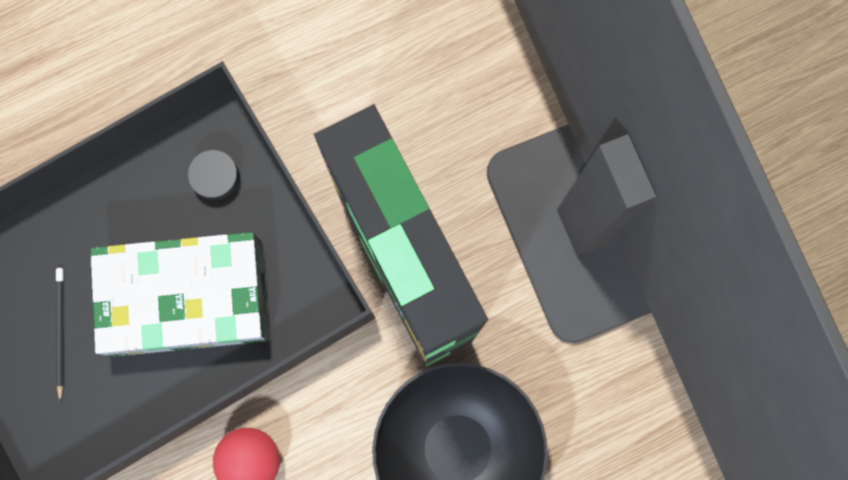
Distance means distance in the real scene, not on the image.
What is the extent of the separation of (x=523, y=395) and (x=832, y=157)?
1.29m

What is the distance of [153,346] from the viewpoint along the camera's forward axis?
1009 millimetres

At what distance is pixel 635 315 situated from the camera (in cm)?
106.6

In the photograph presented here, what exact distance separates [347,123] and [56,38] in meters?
0.48

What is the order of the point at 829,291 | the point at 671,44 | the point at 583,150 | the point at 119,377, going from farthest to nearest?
the point at 829,291 → the point at 119,377 → the point at 583,150 → the point at 671,44

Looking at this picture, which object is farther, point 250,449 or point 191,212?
point 191,212

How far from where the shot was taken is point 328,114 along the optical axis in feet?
3.65

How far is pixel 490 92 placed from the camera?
43.94 inches

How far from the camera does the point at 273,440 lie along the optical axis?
1.03 m

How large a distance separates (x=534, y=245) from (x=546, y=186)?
6.5cm

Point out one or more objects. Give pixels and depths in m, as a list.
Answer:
- cylinder (214, 176): 1.072 m
- ball (246, 456): 0.989 m

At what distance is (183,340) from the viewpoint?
1.01 m

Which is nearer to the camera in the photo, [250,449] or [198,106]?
[250,449]

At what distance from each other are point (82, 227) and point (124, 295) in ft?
0.39

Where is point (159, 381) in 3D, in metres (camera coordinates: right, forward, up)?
(-0.275, 1.063, -0.147)

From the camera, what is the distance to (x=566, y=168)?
1092 mm

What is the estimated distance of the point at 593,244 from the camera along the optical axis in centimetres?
100.3

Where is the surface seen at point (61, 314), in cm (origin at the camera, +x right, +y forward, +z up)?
(-37.9, 106.9, -7.8)
